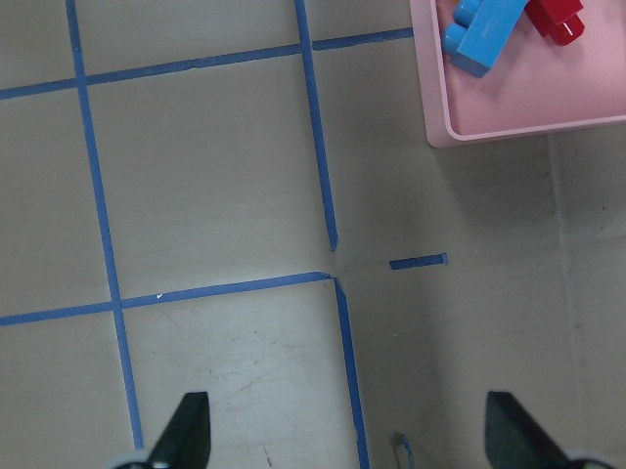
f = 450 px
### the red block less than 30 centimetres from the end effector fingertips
Nope

